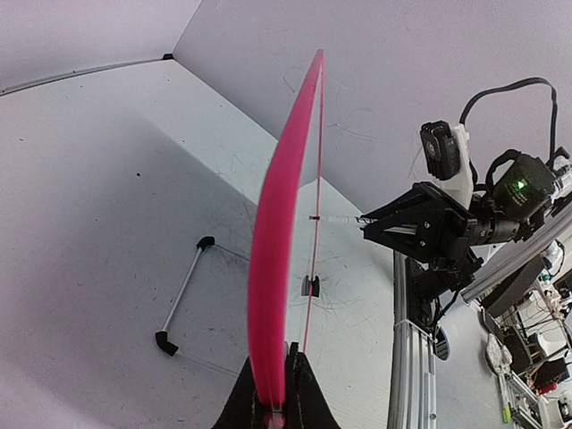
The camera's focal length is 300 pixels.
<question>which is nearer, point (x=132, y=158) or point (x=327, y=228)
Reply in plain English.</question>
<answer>point (x=132, y=158)</answer>
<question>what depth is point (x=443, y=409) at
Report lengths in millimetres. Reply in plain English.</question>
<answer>The camera is 406 mm from point (x=443, y=409).</answer>
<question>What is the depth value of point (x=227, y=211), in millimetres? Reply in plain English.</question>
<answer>433 mm.</answer>
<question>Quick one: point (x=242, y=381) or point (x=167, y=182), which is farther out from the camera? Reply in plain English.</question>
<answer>point (x=167, y=182)</answer>
